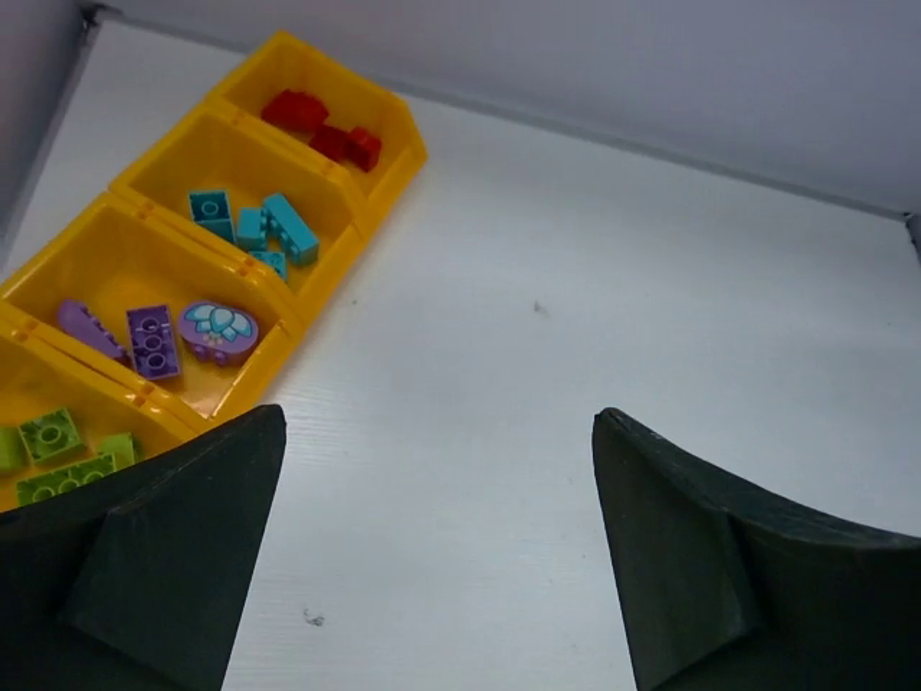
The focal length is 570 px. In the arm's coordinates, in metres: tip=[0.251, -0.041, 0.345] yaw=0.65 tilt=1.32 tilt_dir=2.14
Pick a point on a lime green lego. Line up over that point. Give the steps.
Lime green lego: at (52, 439)
Going straight down, the gripper lands at: (323, 545)
Error right in the picture ≈ -0.204 m
Error up in the picture ≈ 0.064 m
Picture right, in the arm's axes = (cos(yaw), sin(yaw)) = (cos(0.65), sin(0.65)) = (0.796, 0.605)
Picture up, in the arm's axes = (-sin(yaw), cos(yaw)) = (-0.605, 0.796)
Move = error right × picture right + error up × picture up = -0.204 × (0.796, 0.605) + 0.064 × (-0.605, 0.796) = (-0.201, -0.072) m
New position = tip + move = (0.251, -0.041) + (-0.201, -0.072) = (0.050, -0.113) m
Distance to move = √((-0.201)² + (-0.072)²) = 0.214 m
Already lined up (within 0.02 m)? 0.214 ≥ 0.02, so no
